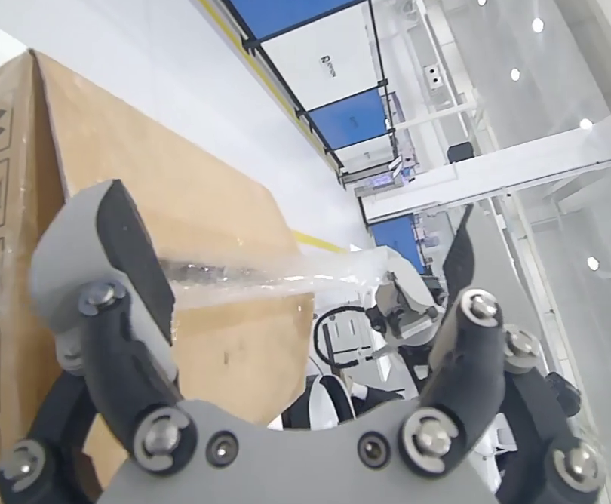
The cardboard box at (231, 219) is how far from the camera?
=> The distance from the camera to the cardboard box at (231, 219) is 0.32m.
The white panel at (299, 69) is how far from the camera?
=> The distance from the camera to the white panel at (299, 69) is 3.51m.
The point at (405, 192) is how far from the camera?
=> The distance from the camera to the point at (405, 192) is 7.46m.
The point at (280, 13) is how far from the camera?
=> The distance from the camera to the point at (280, 13) is 2.71m.
